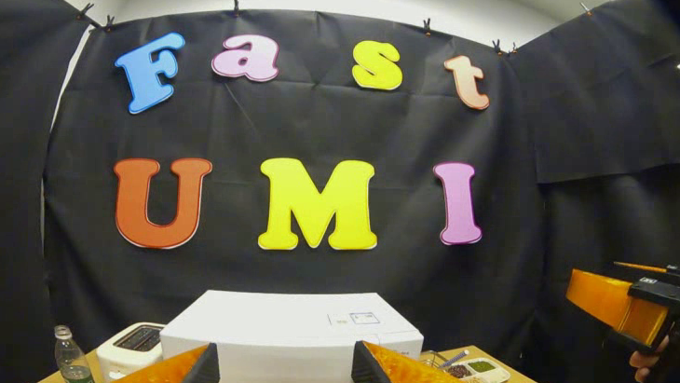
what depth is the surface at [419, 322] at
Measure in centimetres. 82.1 centimetres.
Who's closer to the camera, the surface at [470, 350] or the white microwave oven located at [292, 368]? The white microwave oven located at [292, 368].
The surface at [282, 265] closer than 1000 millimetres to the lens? Yes.
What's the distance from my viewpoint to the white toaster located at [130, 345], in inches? 14.0 inches.
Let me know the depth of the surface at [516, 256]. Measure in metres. 0.890 metres.
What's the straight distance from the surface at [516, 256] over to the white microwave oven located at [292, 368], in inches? 34.6 inches.
